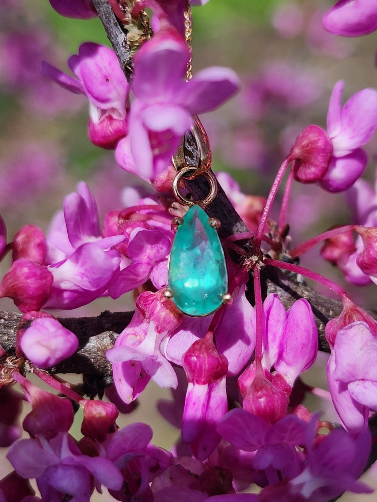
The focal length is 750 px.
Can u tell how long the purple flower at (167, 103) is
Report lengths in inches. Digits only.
0.5
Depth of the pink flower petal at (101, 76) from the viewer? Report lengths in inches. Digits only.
3.4
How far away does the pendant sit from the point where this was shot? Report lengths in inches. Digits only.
3.1
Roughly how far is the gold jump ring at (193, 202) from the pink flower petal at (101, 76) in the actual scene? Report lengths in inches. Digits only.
0.7
